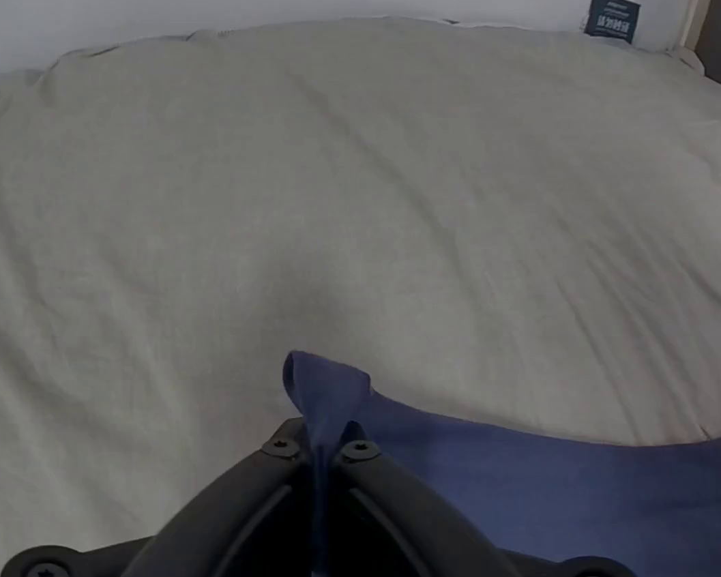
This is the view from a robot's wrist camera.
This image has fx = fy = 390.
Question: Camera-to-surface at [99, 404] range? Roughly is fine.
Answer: The camera is 18 cm from the surface at [99, 404].

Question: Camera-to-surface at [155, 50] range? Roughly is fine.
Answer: The camera is 49 cm from the surface at [155, 50].

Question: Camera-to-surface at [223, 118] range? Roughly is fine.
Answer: The camera is 36 cm from the surface at [223, 118].

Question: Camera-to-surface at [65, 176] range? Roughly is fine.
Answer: The camera is 29 cm from the surface at [65, 176].

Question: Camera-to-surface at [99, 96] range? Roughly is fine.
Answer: The camera is 40 cm from the surface at [99, 96].

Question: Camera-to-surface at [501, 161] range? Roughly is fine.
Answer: The camera is 33 cm from the surface at [501, 161].

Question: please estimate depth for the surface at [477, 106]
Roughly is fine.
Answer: It's 39 cm away.

